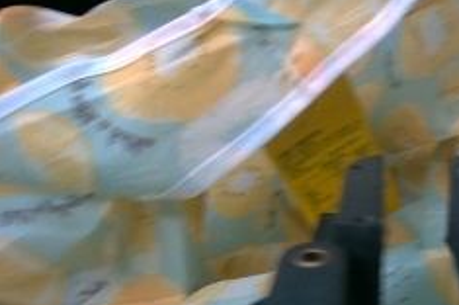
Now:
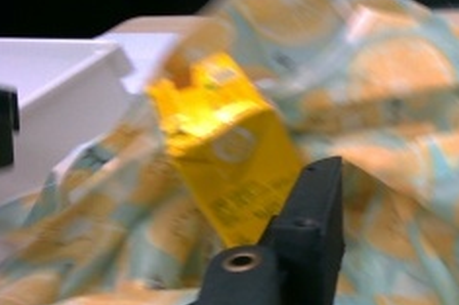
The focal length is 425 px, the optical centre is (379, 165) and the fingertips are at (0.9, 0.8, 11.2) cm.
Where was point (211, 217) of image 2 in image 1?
[277, 169]
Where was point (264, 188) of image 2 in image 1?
[332, 137]
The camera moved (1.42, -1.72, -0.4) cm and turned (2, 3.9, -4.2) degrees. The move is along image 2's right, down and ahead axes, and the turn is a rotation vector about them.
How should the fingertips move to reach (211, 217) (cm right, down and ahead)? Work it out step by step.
In image 1: (277, 169)
Lens distortion: small
With the camera's turn undone = (277, 169) rotated by (-2, -3.9, 4.2) degrees = (245, 175)
Shift in y = 175 - 217 = -42 px
Pixels from centre = 175 - 165 = 10 px
Depth = (focal length * move down - pixels from centre * move ahead) / shift = (425 * (-1.72) - 10 * (-0.4)) / (-42) = (-731 - (-4)) / (-42) = -727 / (-42) = 17.3 cm
Right of the camera = (x - centre x) * depth / focal length = (211 - 379) * 17.3 / 425 = -6.8 cm
Down from the camera = (y - centre y) * depth / focal length = (217 - 165) * 17.3 / 425 = 2.1 cm
From the fingertips = (right, down, depth) - fingertips = (-6.8, 2.1, 17.3) - (0.9, 0.8, 11.2) = (-7.7, 1.3, 6.1) cm
Would closing now pinch that exact spot? no
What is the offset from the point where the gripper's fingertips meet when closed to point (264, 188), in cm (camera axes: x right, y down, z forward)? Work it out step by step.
In image 1: (332, 137)
Lens distortion: small
With the camera's turn undone = (332, 137) rotated by (-2, -3.9, 4.2) degrees = (304, 147)
Shift in y = 147 - 188 = -41 px
Pixels from centre = 147 - 165 = -18 px
Depth = (focal length * move down - pixels from centre * move ahead) / shift = (425 * (-1.72) - (-18) * (-0.4)) / (-41) = (-731 - 7.2) / (-41) = -738.2 / (-41) = 18.0 cm
Right of the camera = (x - centre x) * depth / focal length = (264 - 379) * 18.0 / 425 = -4.9 cm
Down from the camera = (y - centre y) * depth / focal length = (188 - 165) * 18.0 / 425 = 1.0 cm
From the fingertips = (right, down, depth) - fingertips = (-4.9, 1.0, 18.0) - (0.9, 0.8, 11.2) = (-5.8, 0.2, 6.8) cm
Would closing now pinch that exact spot? no
